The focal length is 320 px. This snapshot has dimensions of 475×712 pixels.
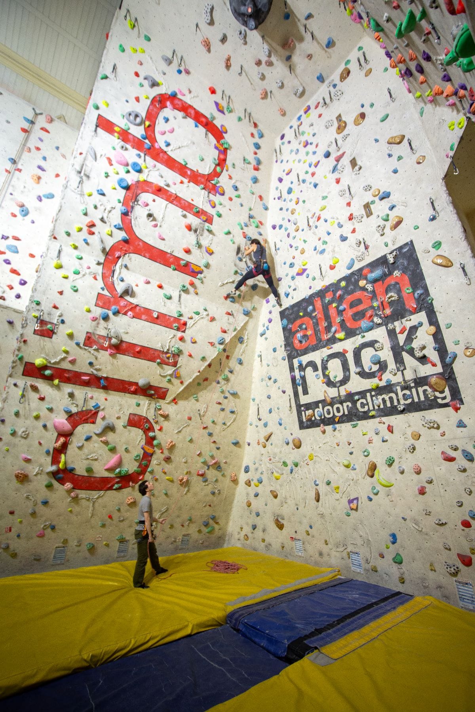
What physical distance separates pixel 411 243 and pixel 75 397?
10.8ft

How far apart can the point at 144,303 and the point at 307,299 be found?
1.81 meters

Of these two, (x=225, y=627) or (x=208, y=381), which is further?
(x=208, y=381)

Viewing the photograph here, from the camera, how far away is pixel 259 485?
383cm

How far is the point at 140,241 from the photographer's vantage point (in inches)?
136

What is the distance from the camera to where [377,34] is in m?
2.30

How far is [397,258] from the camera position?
2.83 m

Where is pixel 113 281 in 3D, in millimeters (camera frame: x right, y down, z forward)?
(-1253, -760, 3246)

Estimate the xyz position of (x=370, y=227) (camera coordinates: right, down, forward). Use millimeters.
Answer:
(1302, -1264, 3143)

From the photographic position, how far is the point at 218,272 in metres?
4.00

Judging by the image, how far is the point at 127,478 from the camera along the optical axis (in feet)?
10.4

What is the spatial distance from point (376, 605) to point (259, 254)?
3529 mm

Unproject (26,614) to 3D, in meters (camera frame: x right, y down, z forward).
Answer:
(-1.27, 1.55, 1.93)

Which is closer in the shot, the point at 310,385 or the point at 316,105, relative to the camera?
the point at 310,385

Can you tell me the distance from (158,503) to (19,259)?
11.5 feet

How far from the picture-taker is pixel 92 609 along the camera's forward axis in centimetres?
204

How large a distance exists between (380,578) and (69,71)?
6.93 metres

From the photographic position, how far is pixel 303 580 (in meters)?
2.65

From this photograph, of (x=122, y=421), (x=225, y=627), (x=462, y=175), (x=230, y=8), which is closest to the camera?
(x=225, y=627)

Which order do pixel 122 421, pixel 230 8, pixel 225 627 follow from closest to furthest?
1. pixel 225 627
2. pixel 122 421
3. pixel 230 8

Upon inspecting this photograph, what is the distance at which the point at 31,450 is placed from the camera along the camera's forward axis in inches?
107

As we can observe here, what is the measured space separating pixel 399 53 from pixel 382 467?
124 inches

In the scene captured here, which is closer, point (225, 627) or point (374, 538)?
point (225, 627)
